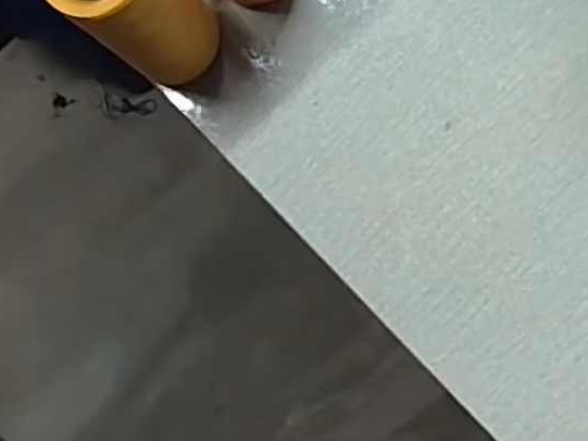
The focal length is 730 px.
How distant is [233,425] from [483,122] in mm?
874

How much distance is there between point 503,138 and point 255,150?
0.134m

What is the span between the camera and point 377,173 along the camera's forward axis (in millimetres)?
391

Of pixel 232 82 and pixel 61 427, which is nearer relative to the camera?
pixel 232 82

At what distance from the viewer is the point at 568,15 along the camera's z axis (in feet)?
1.234

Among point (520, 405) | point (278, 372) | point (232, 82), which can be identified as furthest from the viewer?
point (278, 372)

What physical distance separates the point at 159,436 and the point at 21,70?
60.7 centimetres

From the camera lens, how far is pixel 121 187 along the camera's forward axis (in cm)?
123.3

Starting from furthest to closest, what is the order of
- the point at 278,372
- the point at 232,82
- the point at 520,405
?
the point at 278,372, the point at 232,82, the point at 520,405

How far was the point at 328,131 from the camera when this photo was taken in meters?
0.398

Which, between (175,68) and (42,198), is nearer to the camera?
(175,68)

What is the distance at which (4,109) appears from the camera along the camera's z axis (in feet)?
3.946

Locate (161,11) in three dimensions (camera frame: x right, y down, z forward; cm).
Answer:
(-5.9, -9.5, 34.2)

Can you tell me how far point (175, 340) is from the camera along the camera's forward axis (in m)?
1.181

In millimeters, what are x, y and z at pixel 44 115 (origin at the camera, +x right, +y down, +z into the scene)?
(-387, -164, 1200)

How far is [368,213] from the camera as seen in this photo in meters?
0.390

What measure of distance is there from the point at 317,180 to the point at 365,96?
0.053 metres

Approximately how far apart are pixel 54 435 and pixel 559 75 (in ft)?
3.317

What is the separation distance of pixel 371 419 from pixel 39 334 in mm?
520

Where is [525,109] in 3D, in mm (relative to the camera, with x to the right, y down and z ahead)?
(123, -60, 379)

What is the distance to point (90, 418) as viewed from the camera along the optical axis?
1.170 meters

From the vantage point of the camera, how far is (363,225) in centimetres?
39.0

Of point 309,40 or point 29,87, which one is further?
point 29,87
